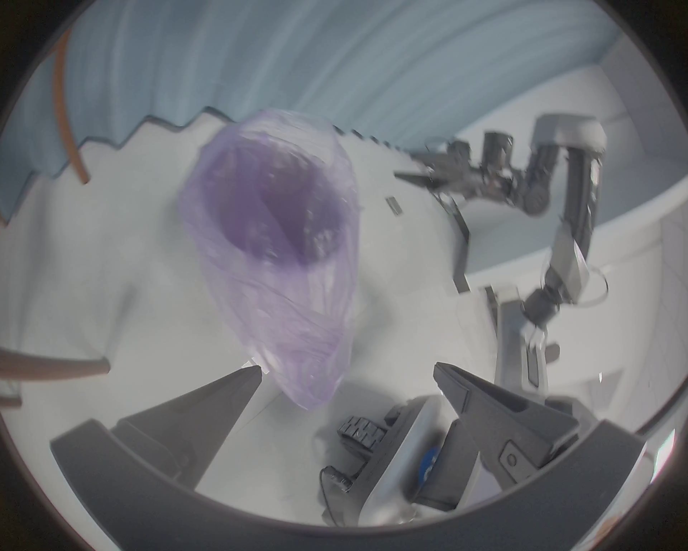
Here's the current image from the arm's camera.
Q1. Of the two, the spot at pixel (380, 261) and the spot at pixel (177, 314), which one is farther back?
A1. The spot at pixel (380, 261) is the farther one.

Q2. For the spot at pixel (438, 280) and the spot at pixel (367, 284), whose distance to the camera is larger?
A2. The spot at pixel (438, 280) is the farther one.

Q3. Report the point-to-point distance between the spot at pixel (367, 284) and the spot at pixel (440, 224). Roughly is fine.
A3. It's about 1212 mm.

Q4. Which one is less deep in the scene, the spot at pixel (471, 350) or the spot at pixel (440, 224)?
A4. It looks like the spot at pixel (471, 350) is nearer.

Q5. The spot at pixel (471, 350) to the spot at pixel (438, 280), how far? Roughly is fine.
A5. Roughly 687 mm in a straight line.

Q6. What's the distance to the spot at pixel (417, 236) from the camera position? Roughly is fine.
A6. About 1046 mm.

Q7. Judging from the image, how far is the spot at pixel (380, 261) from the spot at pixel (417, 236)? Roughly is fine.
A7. It comes to 469 mm.

